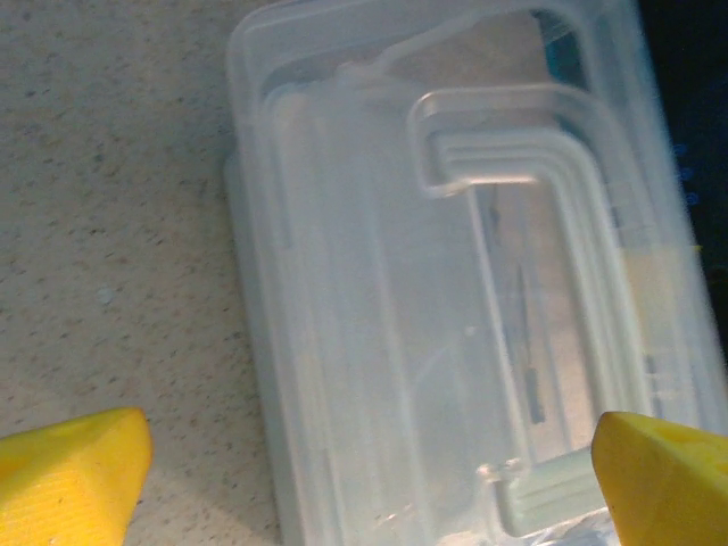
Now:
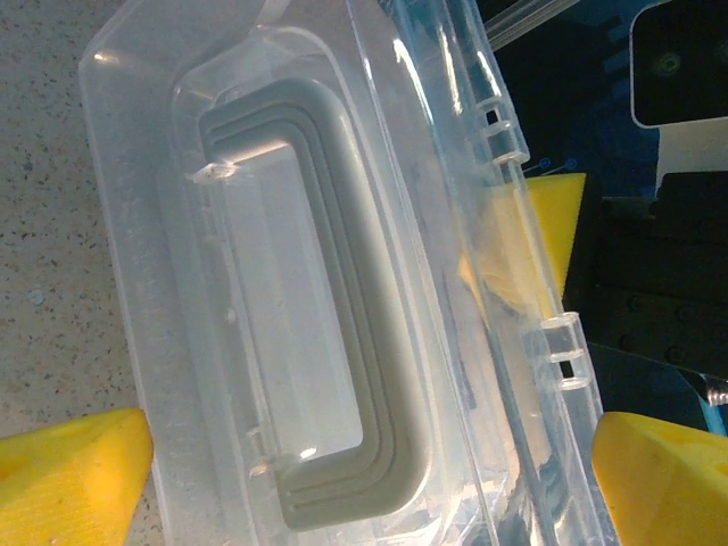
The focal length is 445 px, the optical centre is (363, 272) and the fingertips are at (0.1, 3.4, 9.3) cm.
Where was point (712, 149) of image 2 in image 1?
out of view
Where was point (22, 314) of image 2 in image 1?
[90, 314]
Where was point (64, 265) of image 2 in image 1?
[131, 263]
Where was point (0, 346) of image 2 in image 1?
[70, 347]
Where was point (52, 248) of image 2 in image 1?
[121, 245]
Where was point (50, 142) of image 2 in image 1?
[122, 132]
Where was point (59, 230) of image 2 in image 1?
[128, 225]
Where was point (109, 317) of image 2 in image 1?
[175, 318]
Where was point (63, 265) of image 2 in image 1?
[130, 263]
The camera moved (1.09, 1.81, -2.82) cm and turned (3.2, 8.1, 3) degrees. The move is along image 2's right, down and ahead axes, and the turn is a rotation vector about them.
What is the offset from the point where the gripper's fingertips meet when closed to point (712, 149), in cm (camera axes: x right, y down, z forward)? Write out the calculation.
In image 1: out of view, so can't triangulate
Depth ≈ 15.6 cm
Right of the camera ≈ 12.4 cm
Down from the camera ≈ -4.4 cm
Offset = (right, down, depth) - fingertips = (12.4, -4.4, 15.6) - (0.1, 3.4, 9.3) = (12.3, -7.8, 6.3) cm
Would closing now pinch that exact spot? no
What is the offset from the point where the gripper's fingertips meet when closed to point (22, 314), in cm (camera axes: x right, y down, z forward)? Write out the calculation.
In image 1: (90, 314)
Lens distortion: small
With the camera's turn undone = (90, 314) rotated by (-3.2, -8.1, -3) degrees = (-5, 363)
Shift in y = 363 - 314 = 49 px
Pixels from centre = 363 - 272 = 91 px
Depth = (focal length · move down - pixels from centre · move ahead) / shift = (445 · 1.81 - 91 · (-2.82)) / 49 = (805.45 - (-256.62)) / 49 = 1062.07 / 49 = 21.7 cm
Right of the camera ≈ -17.0 cm
Down from the camera ≈ 2.1 cm
Offset = (right, down, depth) - fingertips = (-17.0, 2.1, 21.7) - (0.1, 3.4, 9.3) = (-17.1, -1.3, 12.4) cm
Would closing now pinch that exact spot? no
